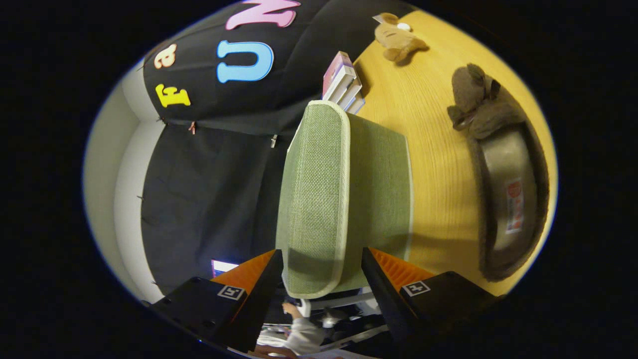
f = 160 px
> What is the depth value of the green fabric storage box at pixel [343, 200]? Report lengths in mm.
About 157 mm.
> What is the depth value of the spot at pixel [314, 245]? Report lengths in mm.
About 143 mm.
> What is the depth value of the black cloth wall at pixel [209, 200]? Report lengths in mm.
About 896 mm.
